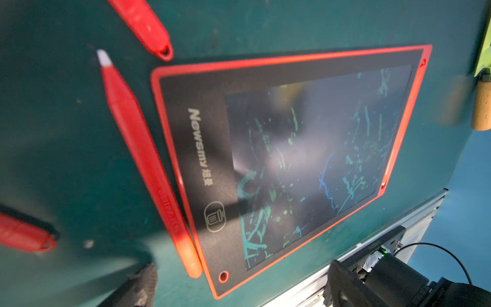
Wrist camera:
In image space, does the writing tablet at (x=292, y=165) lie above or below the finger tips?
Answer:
Above
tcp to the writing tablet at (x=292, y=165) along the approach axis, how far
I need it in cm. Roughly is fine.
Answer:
4 cm
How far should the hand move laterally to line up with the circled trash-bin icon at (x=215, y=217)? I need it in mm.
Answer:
Left: 16 mm
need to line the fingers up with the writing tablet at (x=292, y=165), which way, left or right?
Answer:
Right
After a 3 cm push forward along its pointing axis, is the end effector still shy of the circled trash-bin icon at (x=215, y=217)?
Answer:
No
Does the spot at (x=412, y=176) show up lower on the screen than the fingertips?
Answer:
No
